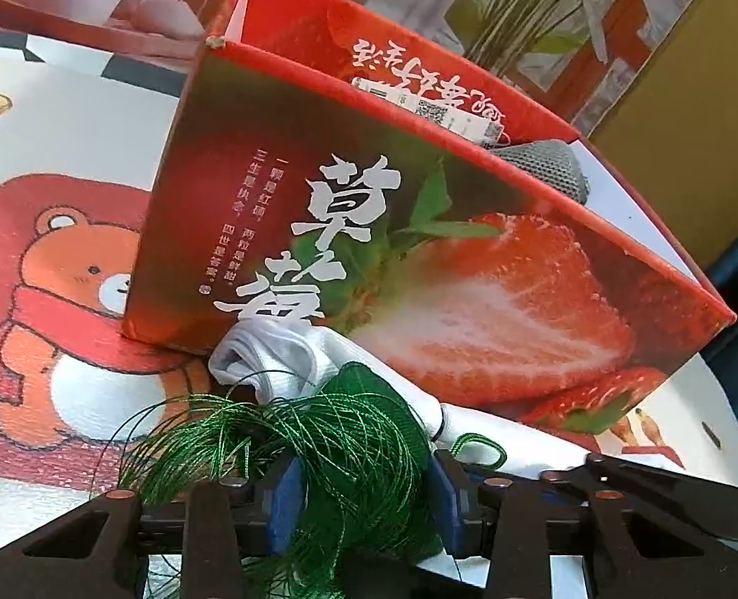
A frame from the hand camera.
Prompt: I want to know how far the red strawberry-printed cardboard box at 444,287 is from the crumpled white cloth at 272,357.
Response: I get 7.1 cm.

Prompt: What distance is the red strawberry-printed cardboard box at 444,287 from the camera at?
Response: The depth is 19.9 cm.

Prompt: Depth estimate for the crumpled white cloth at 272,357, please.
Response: Somewhere near 18.2 cm.

